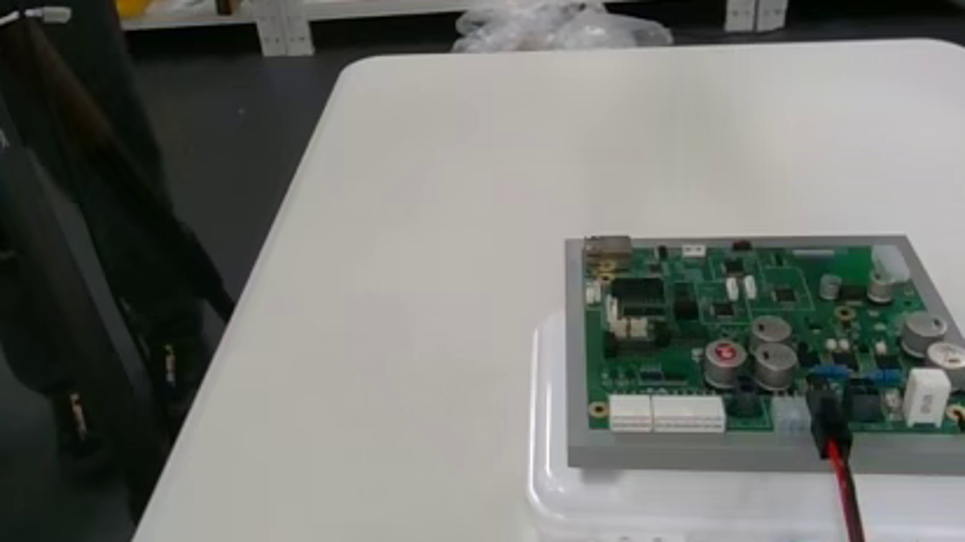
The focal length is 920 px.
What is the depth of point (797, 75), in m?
1.066
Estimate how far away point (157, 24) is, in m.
2.935
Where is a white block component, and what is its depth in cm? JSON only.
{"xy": [924, 398], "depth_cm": 39.6}
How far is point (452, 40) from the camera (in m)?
2.899
